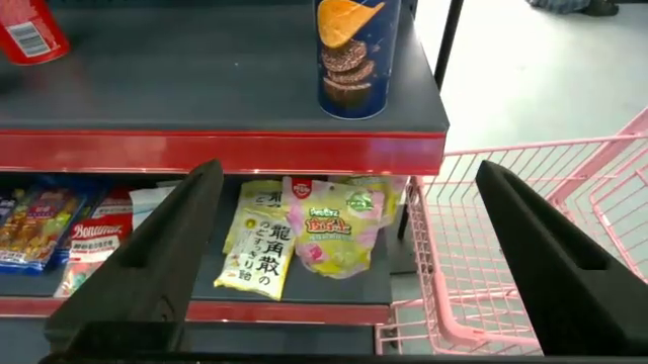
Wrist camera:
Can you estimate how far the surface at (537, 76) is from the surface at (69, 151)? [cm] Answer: 252.8 centimeters
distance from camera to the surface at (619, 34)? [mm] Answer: 2484 millimeters
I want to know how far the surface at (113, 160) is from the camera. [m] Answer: 0.310 meters
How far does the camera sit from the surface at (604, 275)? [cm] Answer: 7.4 centimeters
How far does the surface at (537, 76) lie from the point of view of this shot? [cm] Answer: 212.9 centimeters
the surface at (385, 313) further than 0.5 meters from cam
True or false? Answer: true
